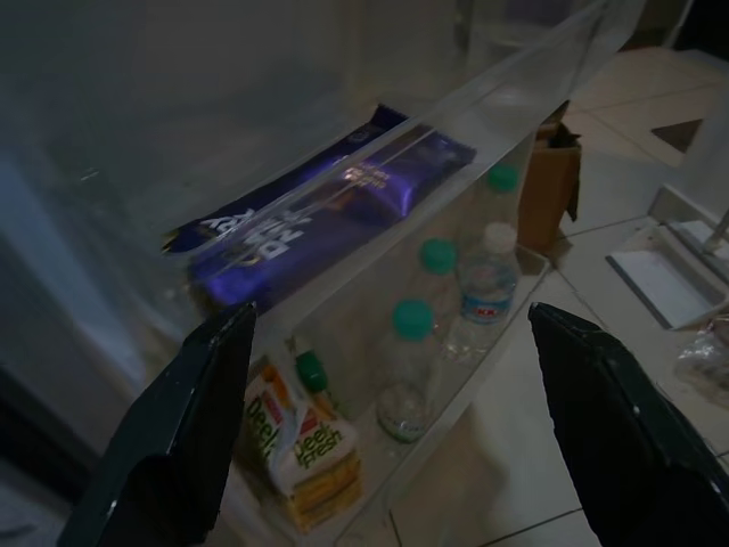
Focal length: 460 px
- What distance separates the orange-and-green juice carton near (x=305, y=450) from the camera? No need to be exact.
- The orange-and-green juice carton near (x=305, y=450) sits about 31 cm away.
- Can you measure the orange-and-green juice carton near (x=305, y=450) to the surface at (x=581, y=325)? No need to be exact.
- About 26 cm apart.
- In terms of distance from the camera, by what margin does the surface at (x=398, y=392) exceed the surface at (x=281, y=399)? No need to be exact.
- About 9 cm further away.
- Please tell me the depth of the surface at (x=369, y=236) as seen from the camera. No need to be exact.
- Close to 18 cm.
- For this image, determine the depth of the surface at (x=581, y=325). No need to be exact.
- 9 cm.
- How far does the surface at (x=490, y=206) lie from the point of view of this shot? No need to be exact.
- The depth is 47 cm.
- Camera-to-surface at (x=309, y=401) range? No need to be exact.
- The depth is 30 cm.
